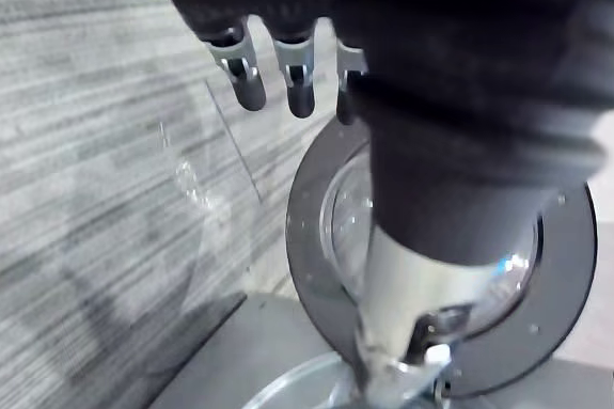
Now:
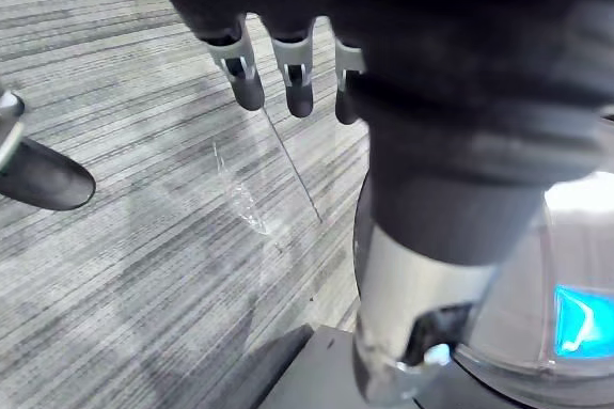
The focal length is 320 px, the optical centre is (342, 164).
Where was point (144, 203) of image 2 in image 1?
[90, 172]
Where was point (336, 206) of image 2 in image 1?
[277, 189]
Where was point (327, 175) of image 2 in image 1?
[269, 160]
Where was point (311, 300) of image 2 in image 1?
[247, 270]
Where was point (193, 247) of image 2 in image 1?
[136, 216]
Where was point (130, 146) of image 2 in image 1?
[79, 119]
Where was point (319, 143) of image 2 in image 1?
[264, 130]
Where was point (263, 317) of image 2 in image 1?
[201, 282]
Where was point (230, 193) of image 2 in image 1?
[174, 170]
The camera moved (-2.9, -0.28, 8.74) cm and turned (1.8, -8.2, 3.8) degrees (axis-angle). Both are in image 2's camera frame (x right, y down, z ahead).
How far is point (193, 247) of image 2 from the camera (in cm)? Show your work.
In image 1: (136, 216)
Lens distortion: small
Without the rotation = (136, 216) rotated by (-1.8, 8.2, -3.8) degrees = (198, 233)
Disparity in y = 233 - 247 = -14 px
Pixels from centre = 233 - 164 = 69 px
Depth = (focal length * move down - pixels from centre * move ahead) / disparity = (320 * (-0.28) - 69 * 8.74) / (-14) = (-89.6 - 603.06) / (-14) = -692.66 / (-14) = 49.5 cm
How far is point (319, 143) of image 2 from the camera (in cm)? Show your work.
In image 1: (264, 130)
Lens distortion: small
Without the rotation = (264, 130) rotated by (-1.8, 8.2, -3.8) degrees = (310, 144)
Disparity in x = 310 - 319 = -9 px, too small to triangulate
Depth ≈ 70.4 cm
